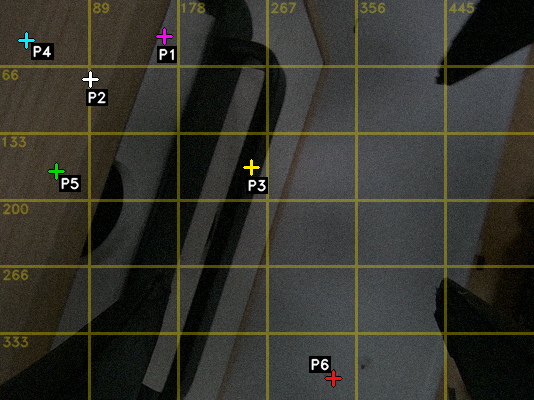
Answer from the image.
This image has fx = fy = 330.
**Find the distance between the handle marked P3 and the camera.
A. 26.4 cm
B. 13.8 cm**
B

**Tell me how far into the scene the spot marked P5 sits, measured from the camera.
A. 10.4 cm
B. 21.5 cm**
A

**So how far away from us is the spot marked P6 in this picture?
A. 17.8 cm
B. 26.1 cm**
B

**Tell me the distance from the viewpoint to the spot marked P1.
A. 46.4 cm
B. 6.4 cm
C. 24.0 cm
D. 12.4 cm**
D

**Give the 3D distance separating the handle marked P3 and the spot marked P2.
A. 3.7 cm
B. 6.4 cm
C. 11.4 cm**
B

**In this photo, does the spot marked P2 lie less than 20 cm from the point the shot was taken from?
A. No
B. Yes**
B

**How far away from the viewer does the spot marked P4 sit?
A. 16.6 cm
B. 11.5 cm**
B

